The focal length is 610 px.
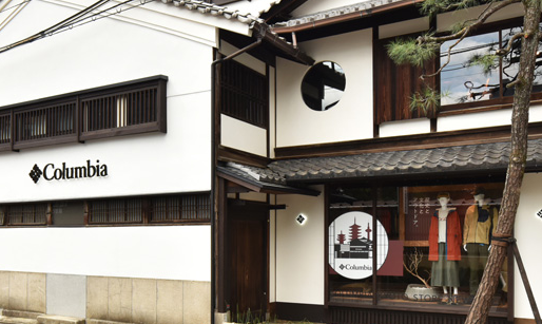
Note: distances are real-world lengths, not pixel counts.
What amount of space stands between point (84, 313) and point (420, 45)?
9772 millimetres

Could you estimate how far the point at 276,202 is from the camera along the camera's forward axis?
567 inches

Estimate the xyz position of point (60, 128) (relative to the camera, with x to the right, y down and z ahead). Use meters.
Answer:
(-5.30, -0.85, 14.92)

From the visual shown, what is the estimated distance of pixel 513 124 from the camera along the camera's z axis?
9934mm

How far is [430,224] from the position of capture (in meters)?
12.8

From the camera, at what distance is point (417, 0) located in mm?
11841

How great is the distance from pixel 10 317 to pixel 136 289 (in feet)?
15.3

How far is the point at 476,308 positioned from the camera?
32.8ft

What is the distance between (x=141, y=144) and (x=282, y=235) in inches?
152

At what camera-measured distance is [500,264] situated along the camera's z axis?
9989 millimetres

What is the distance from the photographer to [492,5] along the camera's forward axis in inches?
405

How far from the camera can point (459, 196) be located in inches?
495

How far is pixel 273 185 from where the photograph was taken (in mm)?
12178

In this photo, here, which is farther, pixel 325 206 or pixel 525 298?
pixel 325 206

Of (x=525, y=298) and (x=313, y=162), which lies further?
(x=313, y=162)

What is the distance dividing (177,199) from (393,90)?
5.27 meters

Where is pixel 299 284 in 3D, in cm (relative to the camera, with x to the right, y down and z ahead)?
(65, 277, 1384)

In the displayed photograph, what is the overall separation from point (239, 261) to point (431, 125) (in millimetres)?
4977

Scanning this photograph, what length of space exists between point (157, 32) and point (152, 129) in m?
2.20

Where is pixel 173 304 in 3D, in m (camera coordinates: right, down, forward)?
(-2.07, 3.02, 12.79)
